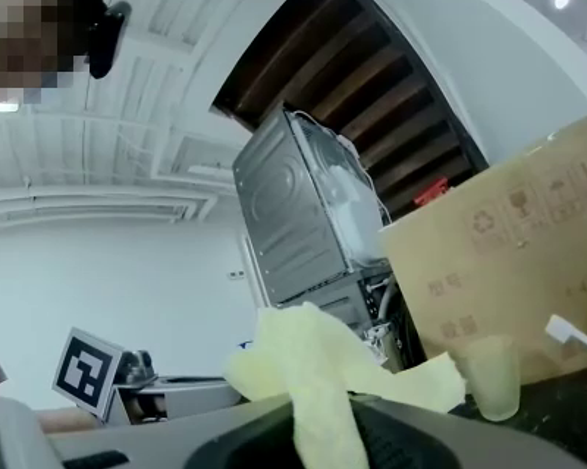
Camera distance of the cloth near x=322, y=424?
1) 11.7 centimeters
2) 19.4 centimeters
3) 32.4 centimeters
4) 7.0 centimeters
4)
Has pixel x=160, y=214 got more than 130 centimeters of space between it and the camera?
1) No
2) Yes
2)
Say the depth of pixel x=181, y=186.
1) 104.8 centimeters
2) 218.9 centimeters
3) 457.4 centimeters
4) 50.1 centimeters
2)
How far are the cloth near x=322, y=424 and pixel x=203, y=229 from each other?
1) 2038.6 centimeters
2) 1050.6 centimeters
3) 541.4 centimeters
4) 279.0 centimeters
4)
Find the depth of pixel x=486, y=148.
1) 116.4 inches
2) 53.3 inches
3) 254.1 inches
2)
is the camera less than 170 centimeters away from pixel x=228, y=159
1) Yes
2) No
2)
